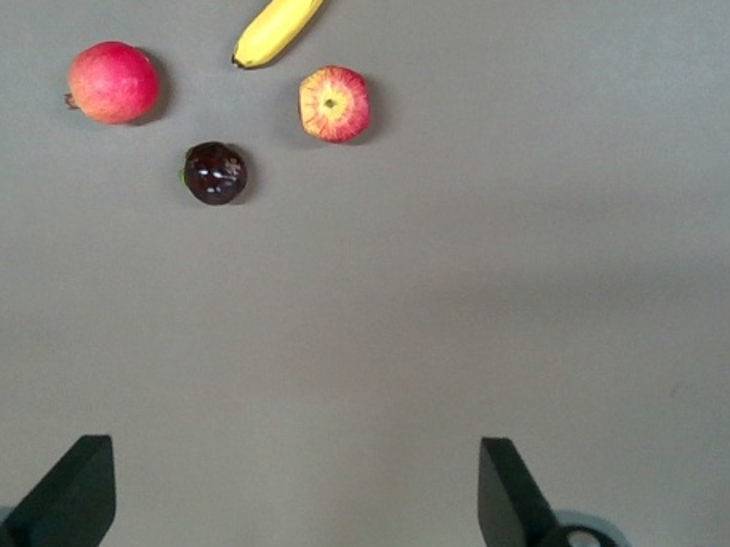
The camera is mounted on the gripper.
How far is the apple seen at (333, 106) from where the picture was taken? Round it.
Answer:
About 22 inches.
